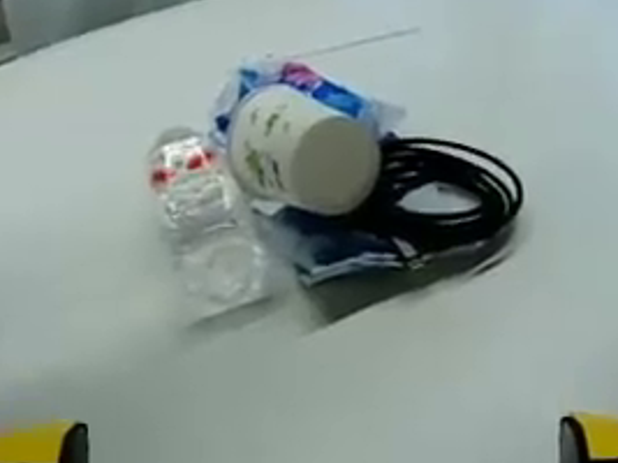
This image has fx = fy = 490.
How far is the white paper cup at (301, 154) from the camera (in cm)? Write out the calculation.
True size: about 5.5 cm
Opposite edges: (278, 200), (325, 107)
Apparent size = sqrt((325 - 278)^2 + (200 - 107)^2) = 104 px
Distance = focal length * true size / apparent size = 490 * 5.5 / 104 = 25.9 cm
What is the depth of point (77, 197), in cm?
38.8
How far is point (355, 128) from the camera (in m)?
0.252
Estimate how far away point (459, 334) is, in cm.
23.9
